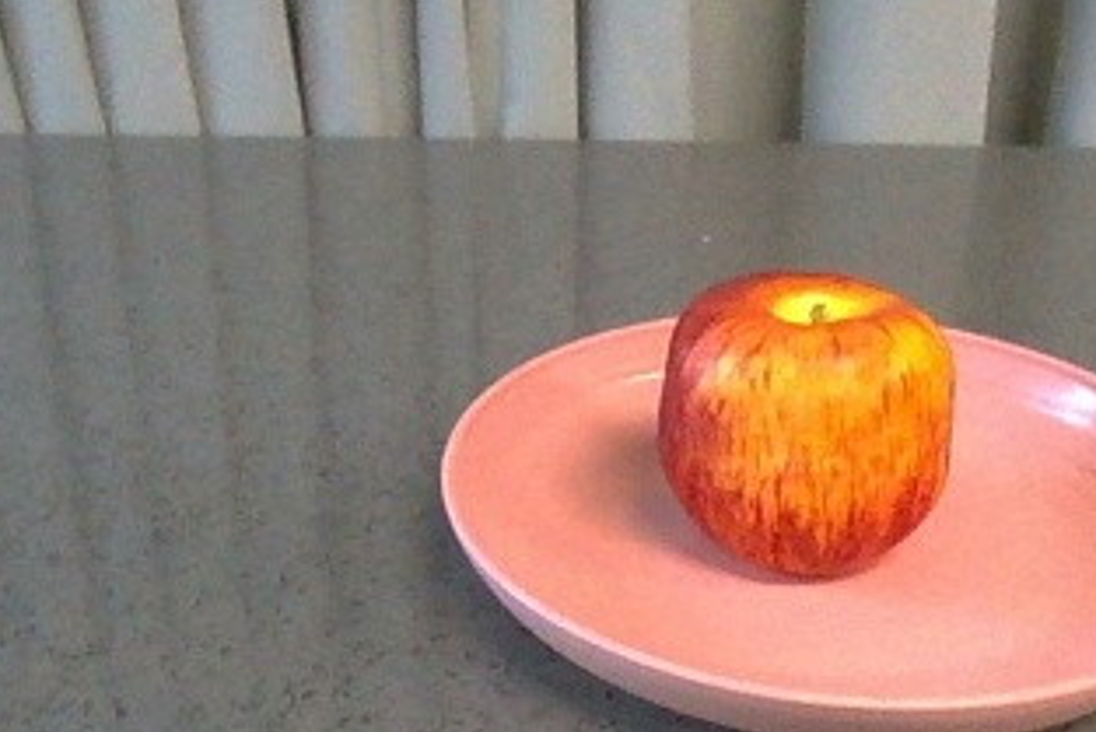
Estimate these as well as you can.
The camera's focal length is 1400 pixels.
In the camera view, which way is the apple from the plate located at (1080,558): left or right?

left

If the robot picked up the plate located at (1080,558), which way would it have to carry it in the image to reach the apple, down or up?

up

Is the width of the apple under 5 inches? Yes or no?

Yes

